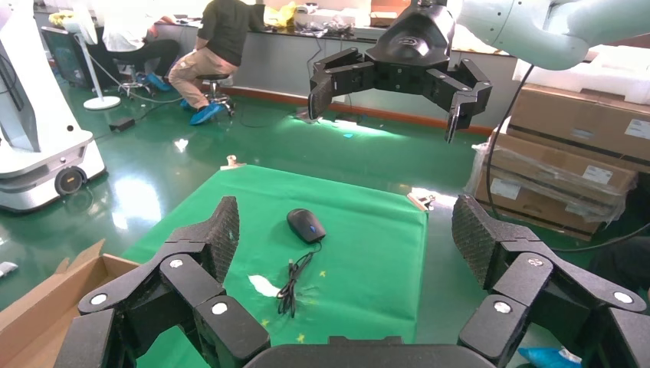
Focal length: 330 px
Q: What depth does the camera see the black mouse at (x=306, y=224) at? No need to be exact.
A: 761 mm.
Q: Which one is deeper in the image, the point at (x=21, y=185) or the point at (x=382, y=269)?
A: The point at (x=21, y=185).
Q: Camera distance of the point at (x=277, y=100)? No need to be exact.
A: 3165 mm.
